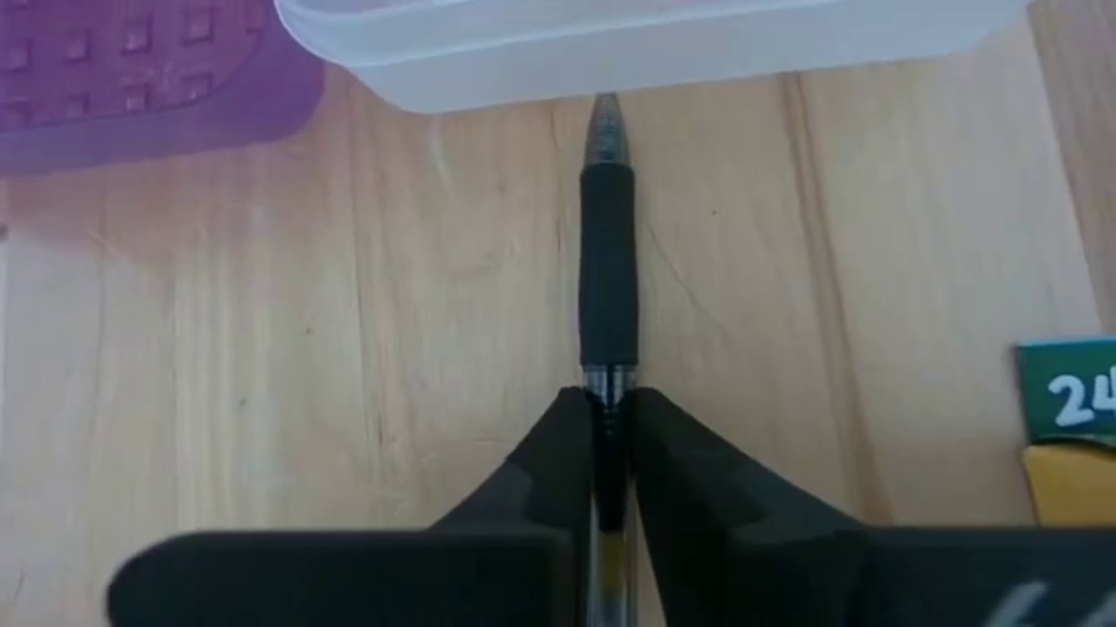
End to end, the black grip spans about 1.4 in.
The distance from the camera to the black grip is 3.9 in.
